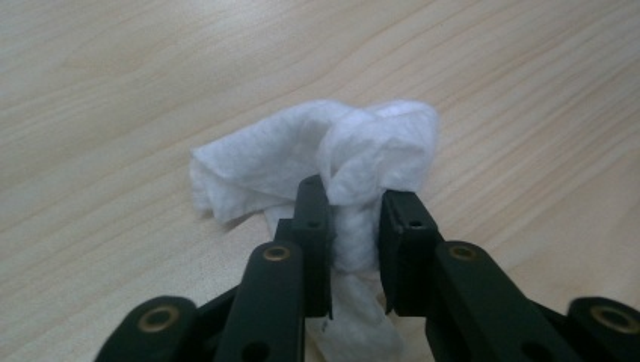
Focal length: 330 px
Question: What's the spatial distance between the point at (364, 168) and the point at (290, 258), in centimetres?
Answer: 3.4

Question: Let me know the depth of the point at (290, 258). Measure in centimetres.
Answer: 6.9

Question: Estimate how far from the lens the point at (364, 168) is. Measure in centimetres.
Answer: 9.0

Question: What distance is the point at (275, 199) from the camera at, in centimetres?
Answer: 9.9

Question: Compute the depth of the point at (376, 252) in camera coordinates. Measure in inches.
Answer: 3.6

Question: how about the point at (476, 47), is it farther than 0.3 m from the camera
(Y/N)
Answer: N.

